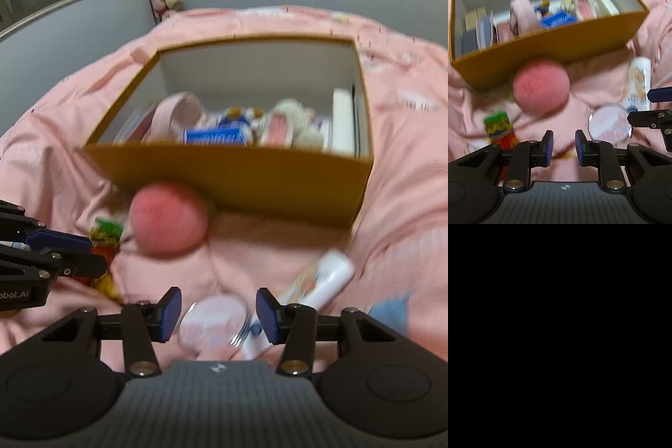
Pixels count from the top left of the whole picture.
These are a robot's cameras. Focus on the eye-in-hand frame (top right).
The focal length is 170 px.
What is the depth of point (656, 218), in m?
0.037
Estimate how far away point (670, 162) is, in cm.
6.5
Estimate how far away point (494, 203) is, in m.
0.046
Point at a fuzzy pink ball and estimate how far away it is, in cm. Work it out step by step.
Position in the image: (541, 87)
Opposite edges: (514, 99), (567, 76)
Size in the image = sqrt((567 - 514)**2 + (99 - 76)**2) = 58 px
Real size ~ 7.8 cm
Depth = focal length * real size / size in the image = 170 * 7.8 / 58 = 22.9 cm
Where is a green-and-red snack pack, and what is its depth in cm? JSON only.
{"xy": [497, 126], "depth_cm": 20.7}
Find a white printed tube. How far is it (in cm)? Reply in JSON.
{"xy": [638, 82], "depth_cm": 24.7}
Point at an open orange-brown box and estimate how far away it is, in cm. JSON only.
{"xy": [541, 48], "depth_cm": 21.3}
